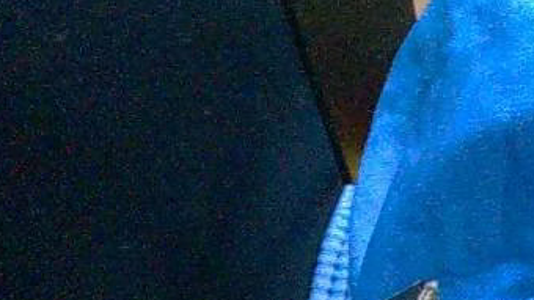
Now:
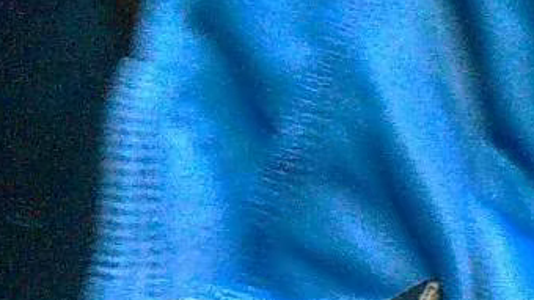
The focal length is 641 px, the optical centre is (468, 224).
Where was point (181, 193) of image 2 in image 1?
out of view
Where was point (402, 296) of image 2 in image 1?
on the gripper
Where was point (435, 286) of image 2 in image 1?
on the gripper
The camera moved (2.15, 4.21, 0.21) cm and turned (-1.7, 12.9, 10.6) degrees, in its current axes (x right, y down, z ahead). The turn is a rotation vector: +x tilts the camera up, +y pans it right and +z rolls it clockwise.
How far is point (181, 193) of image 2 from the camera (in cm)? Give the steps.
In image 1: out of view, so can't triangulate
Estimated depth ~ 12.3 cm
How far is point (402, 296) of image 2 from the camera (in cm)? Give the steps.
In image 1: it moves with the camera, so can't triangulate
Estimated depth ~ 9.8 cm
